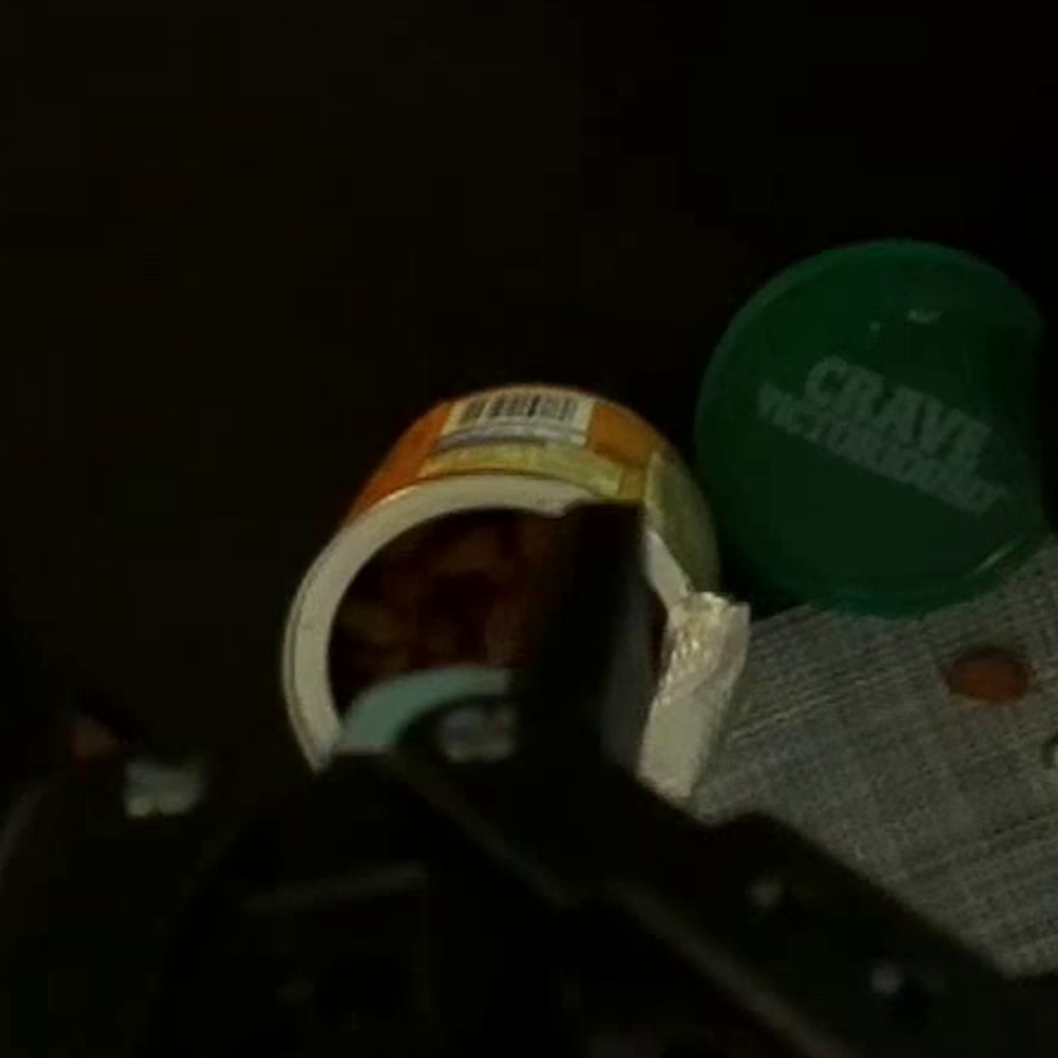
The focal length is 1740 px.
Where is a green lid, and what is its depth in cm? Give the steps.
Pixel: (871, 367)
Edges: (866, 246), (870, 612)
Span in pixels = √((870 - 866)² + (612 - 246)²) = 366 px
Real span ≈ 8.9 cm
Depth = focal length × real span / span in pixels = 1740 × 8.9 / 366 = 42.3 cm
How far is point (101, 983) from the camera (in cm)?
9.1
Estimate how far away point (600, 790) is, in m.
0.109
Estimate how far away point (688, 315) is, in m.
0.400
